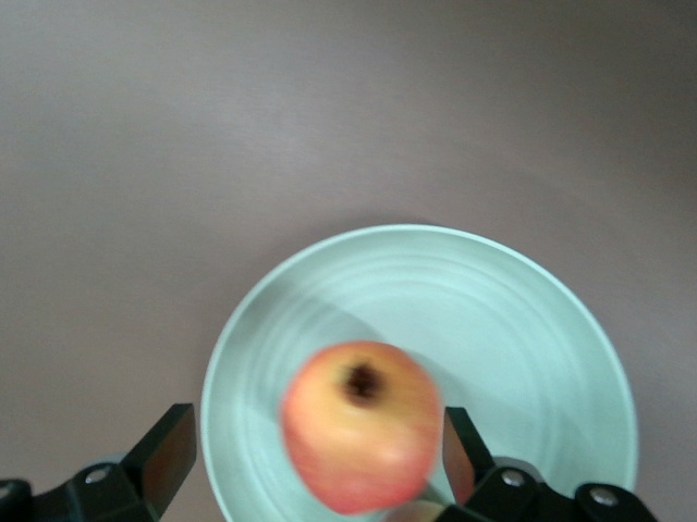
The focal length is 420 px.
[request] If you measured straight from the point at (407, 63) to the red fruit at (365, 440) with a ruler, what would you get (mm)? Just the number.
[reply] 202
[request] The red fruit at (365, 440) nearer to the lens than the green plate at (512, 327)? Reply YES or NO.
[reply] YES
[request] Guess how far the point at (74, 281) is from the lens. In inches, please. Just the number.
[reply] 10.8
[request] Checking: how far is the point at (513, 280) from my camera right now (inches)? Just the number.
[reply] 8.8
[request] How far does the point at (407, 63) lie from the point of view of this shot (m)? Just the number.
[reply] 0.240
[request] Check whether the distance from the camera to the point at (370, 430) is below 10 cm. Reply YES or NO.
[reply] NO
